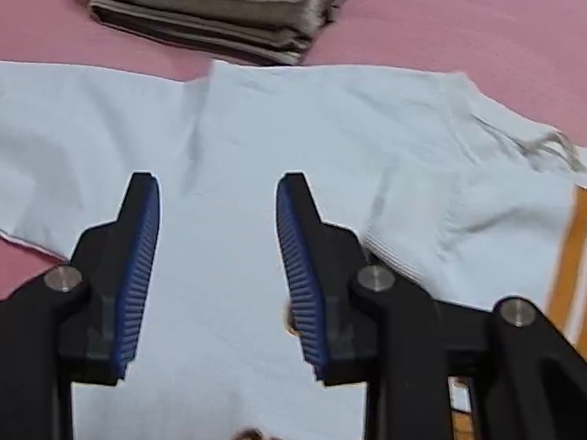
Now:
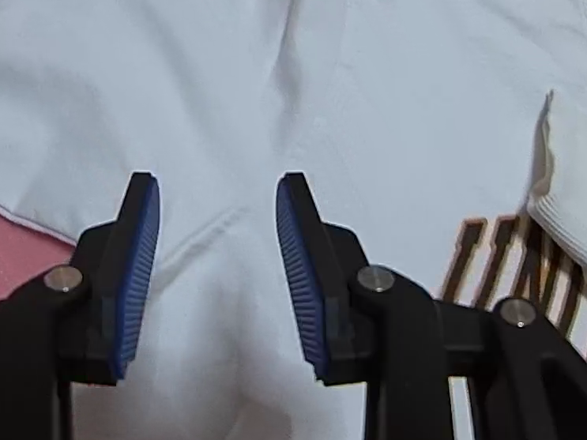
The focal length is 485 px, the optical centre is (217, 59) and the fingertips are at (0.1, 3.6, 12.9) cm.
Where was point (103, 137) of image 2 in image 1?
[69, 183]
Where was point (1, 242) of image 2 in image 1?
[2, 258]
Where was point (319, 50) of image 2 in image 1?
[217, 129]
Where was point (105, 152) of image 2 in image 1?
[70, 193]
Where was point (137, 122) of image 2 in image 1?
[92, 173]
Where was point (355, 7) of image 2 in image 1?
[245, 99]
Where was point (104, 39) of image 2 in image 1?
[72, 120]
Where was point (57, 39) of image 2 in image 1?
[39, 120]
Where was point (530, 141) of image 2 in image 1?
[374, 191]
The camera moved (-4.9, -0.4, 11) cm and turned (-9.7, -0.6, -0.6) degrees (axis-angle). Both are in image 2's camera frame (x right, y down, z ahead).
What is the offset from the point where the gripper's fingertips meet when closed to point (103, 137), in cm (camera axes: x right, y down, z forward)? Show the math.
In image 1: (69, 183)
Lens distortion: too large to triangulate
Depth by eye ~ 21.5 cm
Right of the camera ~ -5.2 cm
Down from the camera ~ 3.6 cm
Offset = (right, down, depth) - fingertips = (-5.2, 3.6, 21.5) - (0.1, 3.6, 12.9) = (-5.3, 0.0, 8.6) cm
If I closed now, would that point be between the fingertips? no
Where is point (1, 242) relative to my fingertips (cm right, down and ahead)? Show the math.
In image 1: (2, 258)
Lens distortion: too large to triangulate
Depth by eye ~ 20.4 cm
Right of the camera ~ -10.3 cm
Down from the camera ~ 8.8 cm
Offset = (right, down, depth) - fingertips = (-10.3, 8.8, 20.4) - (0.1, 3.6, 12.9) = (-10.4, 5.2, 7.5) cm
If I closed now, would that point be between the fingertips? no
